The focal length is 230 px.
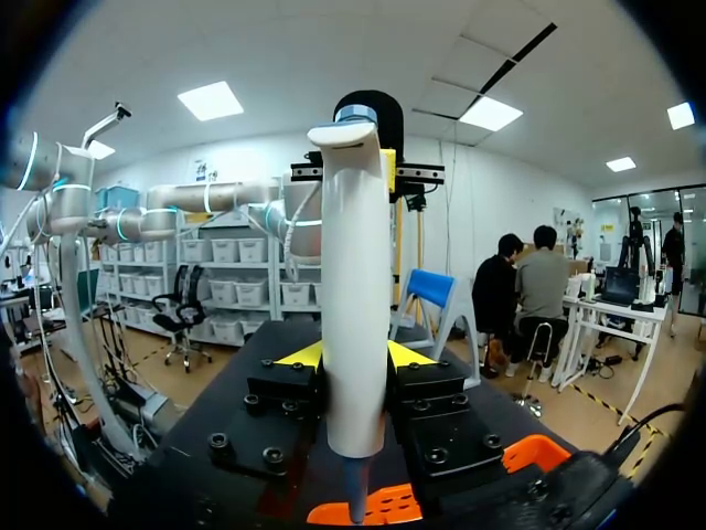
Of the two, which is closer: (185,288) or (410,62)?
(410,62)

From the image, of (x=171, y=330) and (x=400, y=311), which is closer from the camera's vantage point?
(x=400, y=311)

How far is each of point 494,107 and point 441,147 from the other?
1.060m

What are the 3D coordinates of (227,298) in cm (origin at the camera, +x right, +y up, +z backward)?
(-131.5, -40.4, -207.4)

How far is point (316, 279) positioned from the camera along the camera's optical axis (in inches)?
100.28

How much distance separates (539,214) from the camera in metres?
3.032

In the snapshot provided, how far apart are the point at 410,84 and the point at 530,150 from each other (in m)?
2.356

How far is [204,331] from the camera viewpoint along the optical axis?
2.067 m

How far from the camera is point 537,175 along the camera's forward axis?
3021mm

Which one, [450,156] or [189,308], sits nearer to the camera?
[189,308]

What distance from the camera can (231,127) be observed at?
7.382 feet

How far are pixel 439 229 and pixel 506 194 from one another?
1.389 m

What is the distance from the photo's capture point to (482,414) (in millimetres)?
335

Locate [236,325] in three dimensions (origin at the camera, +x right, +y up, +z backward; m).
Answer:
(-1.251, -0.685, -2.107)

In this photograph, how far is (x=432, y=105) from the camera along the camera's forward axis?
6.612 ft

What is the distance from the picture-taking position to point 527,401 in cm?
106.7

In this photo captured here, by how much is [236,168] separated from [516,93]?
3358 millimetres
